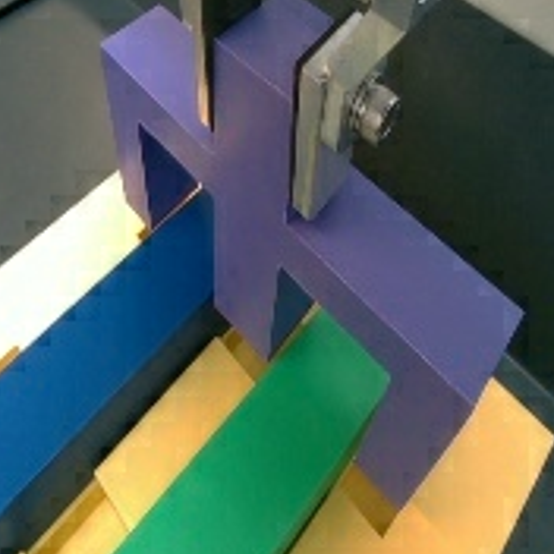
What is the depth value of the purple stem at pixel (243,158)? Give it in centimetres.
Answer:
~14.8 cm
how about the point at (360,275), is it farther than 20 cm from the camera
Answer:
no
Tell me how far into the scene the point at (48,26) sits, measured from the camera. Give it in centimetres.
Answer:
~40.8 cm
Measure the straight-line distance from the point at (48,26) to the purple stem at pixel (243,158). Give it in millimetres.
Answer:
~350 mm
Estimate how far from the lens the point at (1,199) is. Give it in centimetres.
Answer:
~32.3 cm
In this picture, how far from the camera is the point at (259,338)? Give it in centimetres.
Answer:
~19.5 cm
